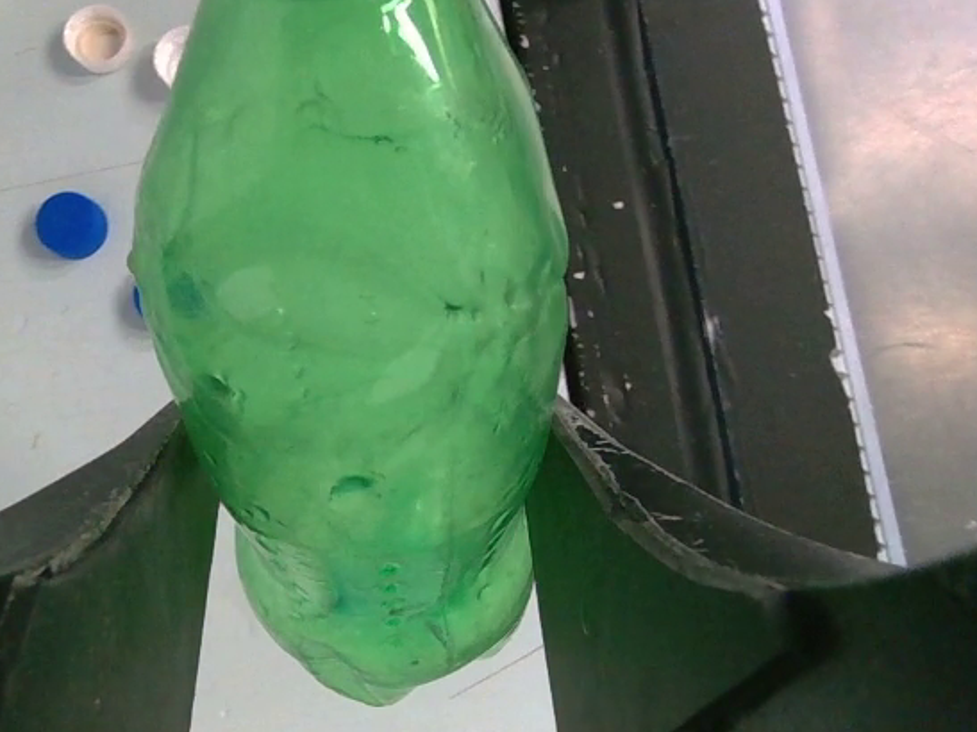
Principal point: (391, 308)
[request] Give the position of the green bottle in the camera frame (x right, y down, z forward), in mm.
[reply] [-5, -5, 81]
